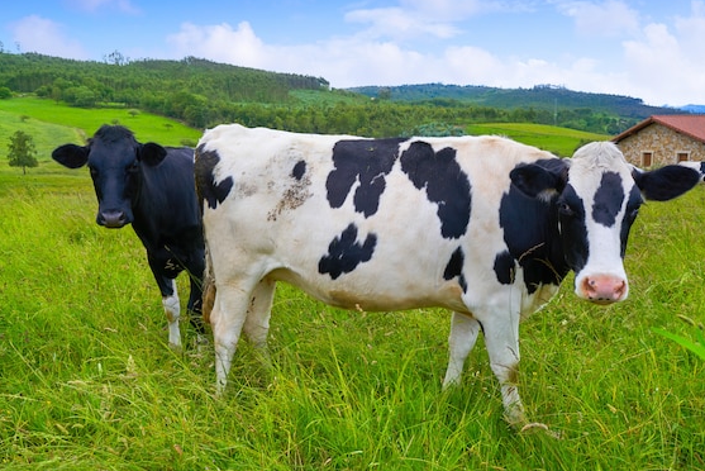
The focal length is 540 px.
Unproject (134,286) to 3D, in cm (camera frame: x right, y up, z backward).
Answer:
(-238, -56, -585)

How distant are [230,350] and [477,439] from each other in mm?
1918

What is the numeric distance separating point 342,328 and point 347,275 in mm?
713

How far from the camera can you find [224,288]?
13.0ft

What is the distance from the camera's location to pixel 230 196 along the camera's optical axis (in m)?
3.81

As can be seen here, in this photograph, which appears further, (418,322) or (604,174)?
(418,322)

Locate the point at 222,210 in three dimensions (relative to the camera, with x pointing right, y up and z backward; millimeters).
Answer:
(-940, 178, -3854)

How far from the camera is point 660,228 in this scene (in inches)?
289

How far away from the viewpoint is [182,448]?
2708 mm

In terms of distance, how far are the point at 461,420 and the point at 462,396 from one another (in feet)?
1.57

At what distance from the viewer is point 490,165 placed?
3460 mm

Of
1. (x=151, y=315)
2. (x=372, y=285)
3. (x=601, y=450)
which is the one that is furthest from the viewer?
(x=151, y=315)

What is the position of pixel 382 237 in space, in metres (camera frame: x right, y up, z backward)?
(0.20, -0.01, -3.47)

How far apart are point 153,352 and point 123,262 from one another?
305 cm

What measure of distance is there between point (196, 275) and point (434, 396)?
2.98 metres

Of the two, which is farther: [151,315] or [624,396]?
[151,315]

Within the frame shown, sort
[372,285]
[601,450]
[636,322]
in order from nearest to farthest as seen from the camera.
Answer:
[601,450], [372,285], [636,322]

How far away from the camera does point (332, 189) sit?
3.62m

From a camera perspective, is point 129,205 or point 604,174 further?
point 129,205

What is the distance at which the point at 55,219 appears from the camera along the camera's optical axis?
9.00 m

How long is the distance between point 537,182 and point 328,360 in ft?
5.94

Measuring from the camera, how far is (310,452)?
2.84 meters

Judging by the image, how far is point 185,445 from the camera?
2.69m
